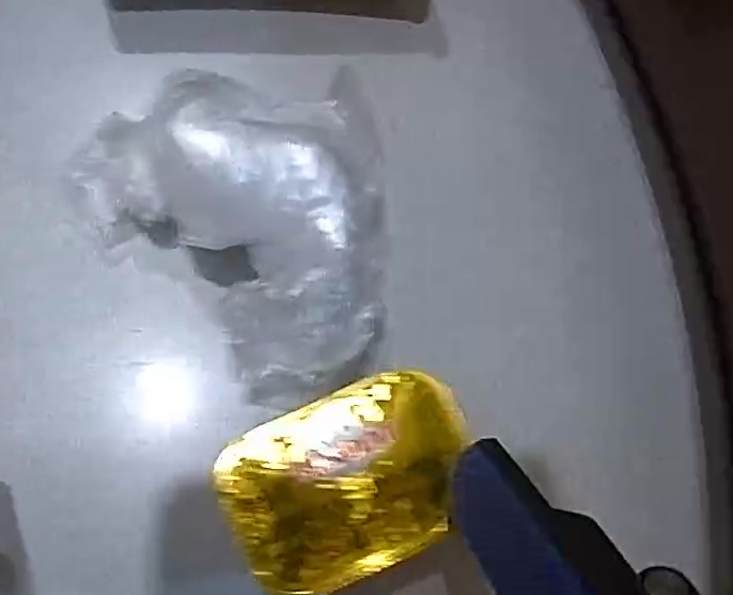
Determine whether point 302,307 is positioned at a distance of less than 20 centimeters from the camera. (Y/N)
Y
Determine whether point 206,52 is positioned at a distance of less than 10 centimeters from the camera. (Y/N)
N
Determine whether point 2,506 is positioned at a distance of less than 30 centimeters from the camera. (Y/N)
Y
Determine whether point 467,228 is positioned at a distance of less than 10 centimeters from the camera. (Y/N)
N
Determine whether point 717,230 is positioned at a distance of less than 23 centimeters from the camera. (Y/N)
Y
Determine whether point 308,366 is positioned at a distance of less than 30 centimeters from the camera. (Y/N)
Y
